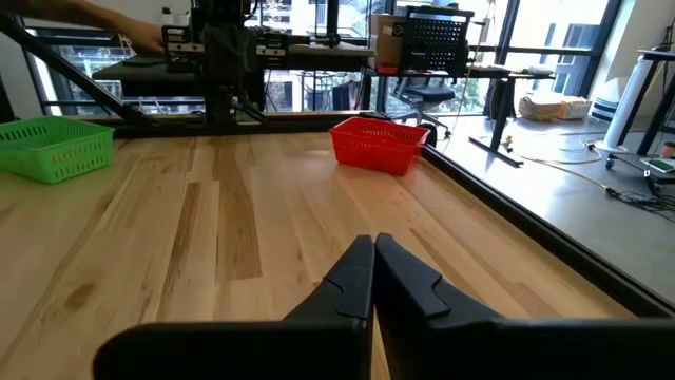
How much distance separates the camera from the spot at pixel (26, 83)?
2.71 meters.
Let me check the distance from the spot at pixel (100, 100) to the spot at pixel (570, 105).
4.83 meters.
Give me the depth of the spot at pixel (402, 72).
2.38 meters.
